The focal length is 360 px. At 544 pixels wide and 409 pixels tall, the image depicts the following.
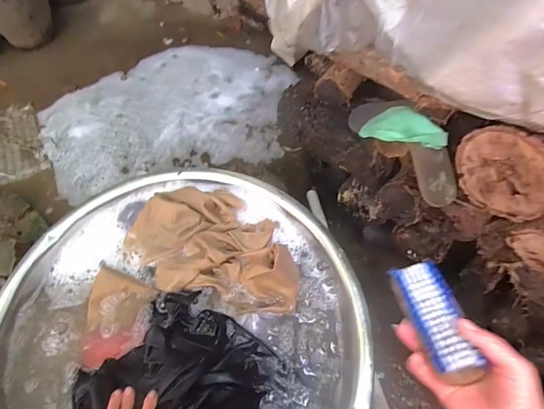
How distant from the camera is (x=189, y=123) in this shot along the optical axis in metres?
1.106

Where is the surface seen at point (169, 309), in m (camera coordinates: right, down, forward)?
(-0.187, 0.189, 0.656)

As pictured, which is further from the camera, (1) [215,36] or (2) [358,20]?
(1) [215,36]

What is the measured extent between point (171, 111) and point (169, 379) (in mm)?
818

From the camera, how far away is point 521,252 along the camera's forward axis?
22.98 inches

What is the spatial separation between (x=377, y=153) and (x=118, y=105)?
882 millimetres

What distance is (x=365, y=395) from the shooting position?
22.50 inches

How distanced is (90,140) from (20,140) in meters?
0.252

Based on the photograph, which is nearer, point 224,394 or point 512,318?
point 224,394

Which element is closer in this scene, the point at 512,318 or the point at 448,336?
the point at 448,336

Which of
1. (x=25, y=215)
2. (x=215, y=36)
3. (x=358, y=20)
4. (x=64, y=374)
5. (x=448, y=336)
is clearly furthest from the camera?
(x=215, y=36)

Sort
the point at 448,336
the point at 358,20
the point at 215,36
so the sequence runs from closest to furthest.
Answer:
the point at 448,336 → the point at 358,20 → the point at 215,36

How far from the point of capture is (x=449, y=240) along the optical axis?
709 mm

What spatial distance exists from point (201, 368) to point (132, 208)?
0.358 meters

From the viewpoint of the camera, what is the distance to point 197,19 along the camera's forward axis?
138.5cm

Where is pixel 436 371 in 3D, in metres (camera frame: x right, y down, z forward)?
(0.173, 0.176, 0.419)

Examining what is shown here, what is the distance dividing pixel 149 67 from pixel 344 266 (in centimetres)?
102.5

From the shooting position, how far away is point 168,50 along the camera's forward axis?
4.377ft

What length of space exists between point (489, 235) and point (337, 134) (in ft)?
0.999

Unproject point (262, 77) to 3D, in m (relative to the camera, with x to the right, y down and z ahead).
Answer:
(-0.038, -0.436, 1.224)

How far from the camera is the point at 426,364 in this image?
42.4 cm

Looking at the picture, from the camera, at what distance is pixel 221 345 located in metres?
0.622

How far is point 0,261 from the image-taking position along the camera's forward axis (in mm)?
776
